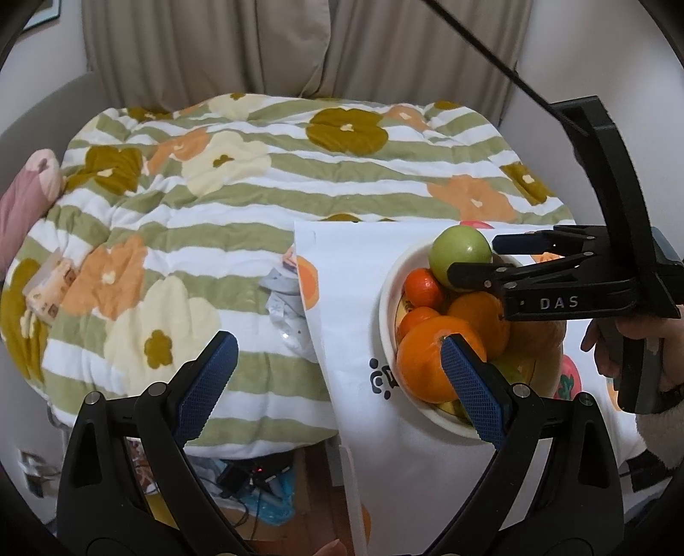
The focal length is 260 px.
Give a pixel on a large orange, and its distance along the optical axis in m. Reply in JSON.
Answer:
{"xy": [428, 364], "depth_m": 0.135}

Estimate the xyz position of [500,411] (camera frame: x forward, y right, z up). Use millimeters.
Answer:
(61, 50, -47)

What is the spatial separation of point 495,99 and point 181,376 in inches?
63.84

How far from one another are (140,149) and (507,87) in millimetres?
1685

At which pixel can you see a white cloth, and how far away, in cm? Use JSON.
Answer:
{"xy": [350, 300], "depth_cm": 23.7}

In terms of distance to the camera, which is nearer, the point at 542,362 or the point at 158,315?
the point at 542,362

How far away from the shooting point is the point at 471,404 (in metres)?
0.079

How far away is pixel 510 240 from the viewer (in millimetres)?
200

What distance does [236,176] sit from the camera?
0.609 metres

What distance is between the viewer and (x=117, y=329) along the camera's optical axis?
0.338 m

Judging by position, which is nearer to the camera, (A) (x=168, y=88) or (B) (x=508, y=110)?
(A) (x=168, y=88)

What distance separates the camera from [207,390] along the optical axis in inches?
3.23

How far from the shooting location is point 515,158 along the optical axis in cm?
84.9

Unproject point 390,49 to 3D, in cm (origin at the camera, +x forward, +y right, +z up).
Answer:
(88.8, 22.8, 95.8)

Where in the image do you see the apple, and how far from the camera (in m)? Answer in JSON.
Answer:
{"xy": [460, 254], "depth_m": 0.186}

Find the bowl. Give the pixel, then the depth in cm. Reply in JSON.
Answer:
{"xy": [387, 295], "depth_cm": 20.4}

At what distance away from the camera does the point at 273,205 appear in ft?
1.906

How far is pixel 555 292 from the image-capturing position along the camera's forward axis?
98 millimetres

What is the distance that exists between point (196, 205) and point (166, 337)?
33.1cm

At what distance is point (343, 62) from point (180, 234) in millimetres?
992

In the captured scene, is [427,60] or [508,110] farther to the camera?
[508,110]
